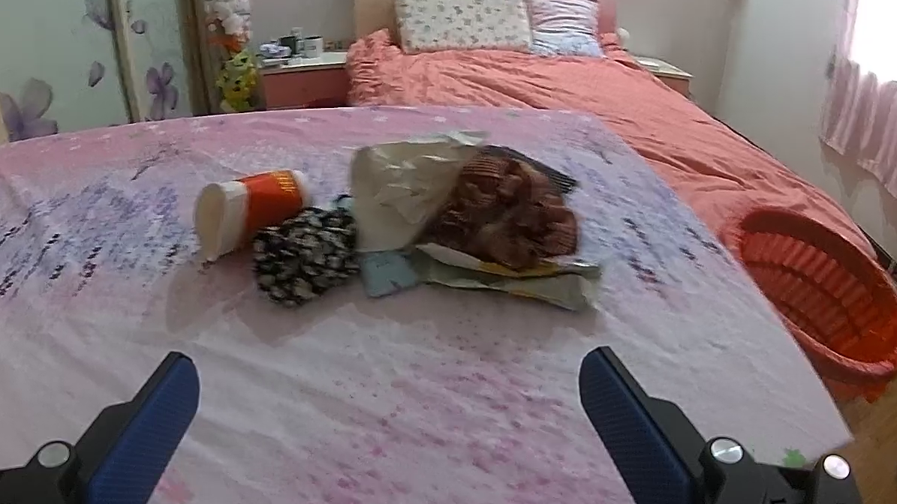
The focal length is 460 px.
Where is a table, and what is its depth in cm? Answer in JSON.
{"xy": [320, 417], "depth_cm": 22.7}
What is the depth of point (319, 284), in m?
0.304
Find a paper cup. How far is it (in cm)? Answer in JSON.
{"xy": [252, 214], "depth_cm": 30.8}
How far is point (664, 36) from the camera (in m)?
2.330
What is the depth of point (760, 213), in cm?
41.6
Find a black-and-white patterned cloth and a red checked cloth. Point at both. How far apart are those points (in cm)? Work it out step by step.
Black-and-white patterned cloth: at (305, 256), depth ≈ 29.3 cm
Red checked cloth: at (507, 214), depth ≈ 29.2 cm
Difference in the image plane ≈ 13.3 cm
Depth difference = 29.3 - 29.2 = 0.1 cm
Distance = √(difference in the image plane² + depth difference²) = √(13.3² + 0.1²) = 13.3 cm
